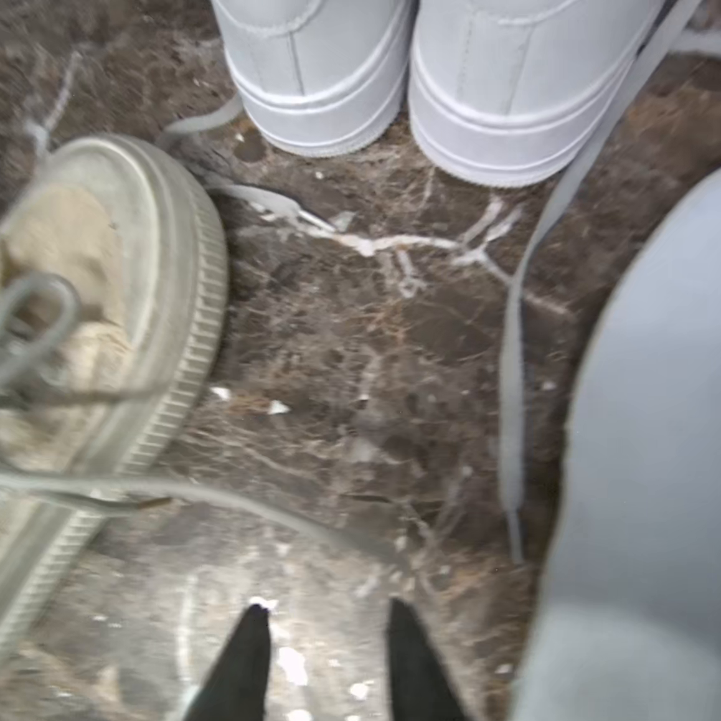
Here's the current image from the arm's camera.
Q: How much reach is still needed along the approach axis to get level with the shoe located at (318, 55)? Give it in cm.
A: roughly 11.2 cm
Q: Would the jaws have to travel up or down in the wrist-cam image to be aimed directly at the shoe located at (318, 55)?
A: up
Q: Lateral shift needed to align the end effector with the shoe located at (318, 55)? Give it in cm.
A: left 0.3 cm
